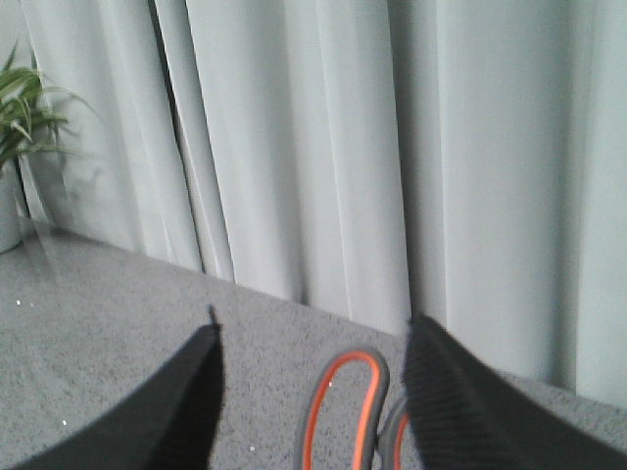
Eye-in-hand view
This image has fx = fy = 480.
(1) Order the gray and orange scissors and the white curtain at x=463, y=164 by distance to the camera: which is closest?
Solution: The gray and orange scissors is closer.
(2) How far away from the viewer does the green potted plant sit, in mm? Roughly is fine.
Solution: The green potted plant sits about 807 millimeters away.
